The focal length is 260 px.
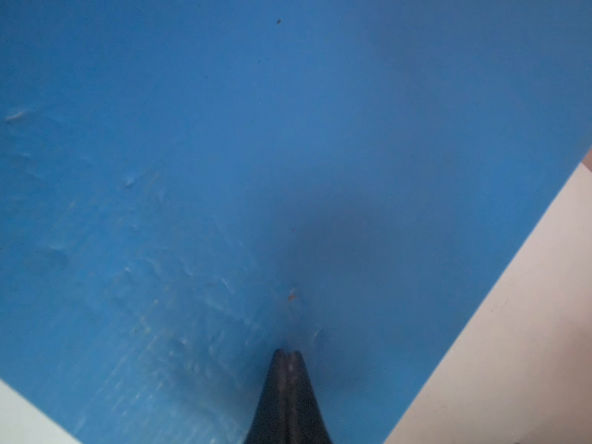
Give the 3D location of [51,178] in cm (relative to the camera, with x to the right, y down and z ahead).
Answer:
(-8.5, -1.4, 8.4)

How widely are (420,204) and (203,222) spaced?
0.090 metres

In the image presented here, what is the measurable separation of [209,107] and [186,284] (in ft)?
0.206

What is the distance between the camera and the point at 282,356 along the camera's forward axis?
87 millimetres

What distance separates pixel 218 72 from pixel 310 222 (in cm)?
6.5

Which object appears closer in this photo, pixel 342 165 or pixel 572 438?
pixel 342 165

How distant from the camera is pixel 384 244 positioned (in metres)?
0.110

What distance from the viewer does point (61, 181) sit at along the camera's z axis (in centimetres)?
8.5

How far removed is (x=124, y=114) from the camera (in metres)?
0.089

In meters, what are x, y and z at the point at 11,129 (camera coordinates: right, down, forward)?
(-0.098, -0.030, 0.083)

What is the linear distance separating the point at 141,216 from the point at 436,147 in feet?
0.398

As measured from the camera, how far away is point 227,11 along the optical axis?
0.099 m

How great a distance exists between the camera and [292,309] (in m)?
0.103

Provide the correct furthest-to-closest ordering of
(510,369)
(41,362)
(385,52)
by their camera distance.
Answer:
(510,369) > (385,52) > (41,362)

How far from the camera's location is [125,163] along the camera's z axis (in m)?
0.089

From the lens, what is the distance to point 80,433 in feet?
0.285

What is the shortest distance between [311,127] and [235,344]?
0.280ft

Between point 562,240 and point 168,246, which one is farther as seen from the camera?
point 562,240

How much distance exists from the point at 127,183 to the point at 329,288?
0.085 meters

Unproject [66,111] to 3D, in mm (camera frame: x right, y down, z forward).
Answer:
(-81, -37, 86)

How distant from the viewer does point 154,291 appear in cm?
9.0

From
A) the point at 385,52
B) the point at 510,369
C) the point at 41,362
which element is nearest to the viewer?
the point at 41,362

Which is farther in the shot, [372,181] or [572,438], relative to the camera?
[572,438]
